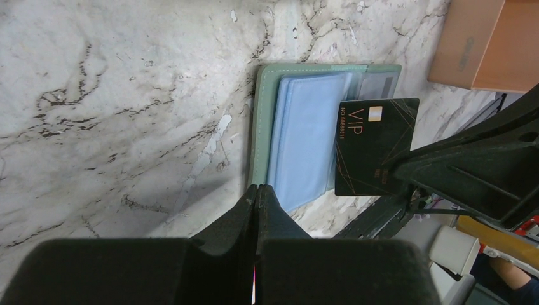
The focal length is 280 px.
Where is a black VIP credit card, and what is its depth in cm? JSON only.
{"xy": [377, 121], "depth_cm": 19.3}
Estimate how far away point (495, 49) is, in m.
0.29
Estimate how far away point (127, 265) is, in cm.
3.2
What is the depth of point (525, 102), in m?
0.19
